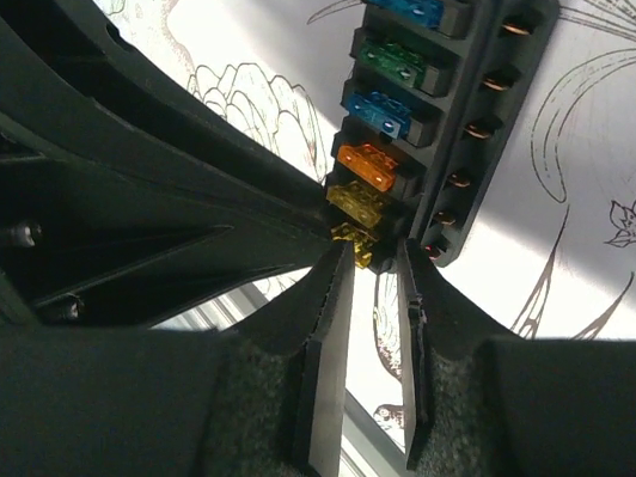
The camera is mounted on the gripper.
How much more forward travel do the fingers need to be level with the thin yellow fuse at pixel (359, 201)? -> 0.9 cm.
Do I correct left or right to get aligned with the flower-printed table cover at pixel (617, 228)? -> Right.
